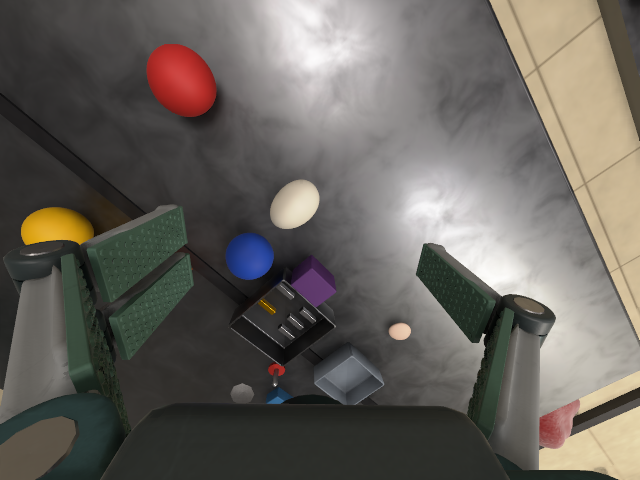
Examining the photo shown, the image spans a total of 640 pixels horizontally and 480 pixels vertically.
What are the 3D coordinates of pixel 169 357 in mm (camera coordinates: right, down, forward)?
(-279, 218, 453)

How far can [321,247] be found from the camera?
37.8cm

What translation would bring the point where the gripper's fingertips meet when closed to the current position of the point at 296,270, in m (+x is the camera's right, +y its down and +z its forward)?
(-0.027, 0.037, 0.201)

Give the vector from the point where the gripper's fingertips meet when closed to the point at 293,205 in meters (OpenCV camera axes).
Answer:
(-0.023, -0.052, 0.121)

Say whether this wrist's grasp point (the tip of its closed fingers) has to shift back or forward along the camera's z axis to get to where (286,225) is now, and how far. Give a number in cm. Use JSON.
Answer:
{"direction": "forward", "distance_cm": 14.0}

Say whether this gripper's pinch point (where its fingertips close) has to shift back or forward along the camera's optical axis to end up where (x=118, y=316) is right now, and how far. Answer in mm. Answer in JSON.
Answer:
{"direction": "back", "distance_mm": 64}

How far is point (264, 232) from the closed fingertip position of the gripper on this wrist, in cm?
20.5

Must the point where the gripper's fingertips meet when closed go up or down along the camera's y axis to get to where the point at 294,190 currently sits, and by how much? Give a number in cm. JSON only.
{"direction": "up", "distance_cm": 7.0}

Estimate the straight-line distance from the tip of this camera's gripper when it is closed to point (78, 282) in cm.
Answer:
11.9

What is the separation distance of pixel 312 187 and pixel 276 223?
2.59 inches

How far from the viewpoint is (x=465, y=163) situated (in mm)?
337

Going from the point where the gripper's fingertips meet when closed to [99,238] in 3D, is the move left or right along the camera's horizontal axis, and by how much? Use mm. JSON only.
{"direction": "left", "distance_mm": 87}

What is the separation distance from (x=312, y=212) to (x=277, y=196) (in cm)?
4.9

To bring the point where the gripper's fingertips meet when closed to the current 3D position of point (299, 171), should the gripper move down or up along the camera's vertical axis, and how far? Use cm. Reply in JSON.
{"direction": "up", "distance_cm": 10.3}

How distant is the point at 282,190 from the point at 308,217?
48 mm

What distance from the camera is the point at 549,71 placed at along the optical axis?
97.4 cm

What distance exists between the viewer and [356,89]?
0.299 m

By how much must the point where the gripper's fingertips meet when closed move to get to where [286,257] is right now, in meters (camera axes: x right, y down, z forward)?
(-0.043, 0.018, 0.208)

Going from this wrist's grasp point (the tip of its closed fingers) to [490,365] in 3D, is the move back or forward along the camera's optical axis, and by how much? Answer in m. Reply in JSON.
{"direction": "back", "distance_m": 0.096}

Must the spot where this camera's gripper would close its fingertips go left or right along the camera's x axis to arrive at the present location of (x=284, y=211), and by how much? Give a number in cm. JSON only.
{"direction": "left", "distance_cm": 3.4}
